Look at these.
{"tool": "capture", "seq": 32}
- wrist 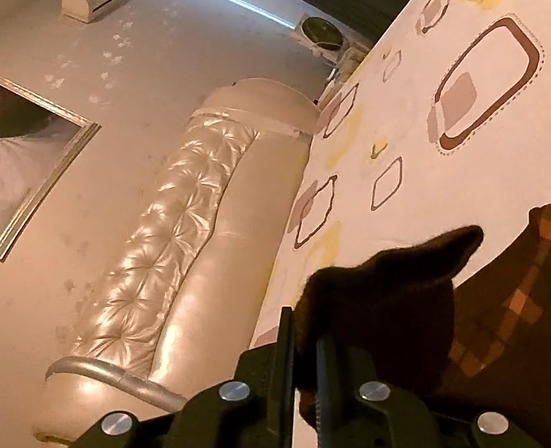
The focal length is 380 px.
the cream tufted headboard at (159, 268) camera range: 1.3 metres
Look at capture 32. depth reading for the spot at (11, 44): 1.8 metres
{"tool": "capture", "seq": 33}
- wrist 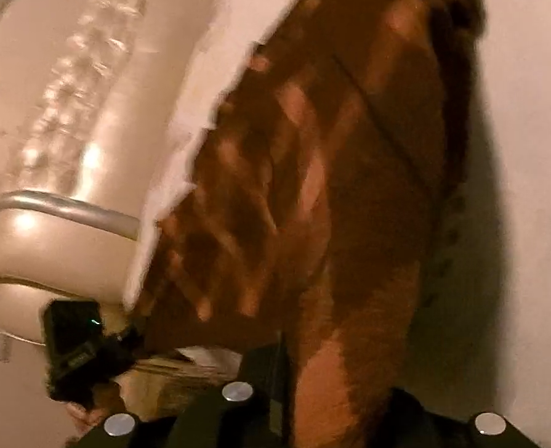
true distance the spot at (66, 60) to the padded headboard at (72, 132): 0.3 metres
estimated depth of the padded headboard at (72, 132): 1.1 metres
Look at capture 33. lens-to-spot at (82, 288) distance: 1.0 metres
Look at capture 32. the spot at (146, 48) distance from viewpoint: 2.2 metres
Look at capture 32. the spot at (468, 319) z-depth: 0.3 metres
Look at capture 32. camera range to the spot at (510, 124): 0.4 metres
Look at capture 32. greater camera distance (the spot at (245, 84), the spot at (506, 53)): The spot at (245, 84)
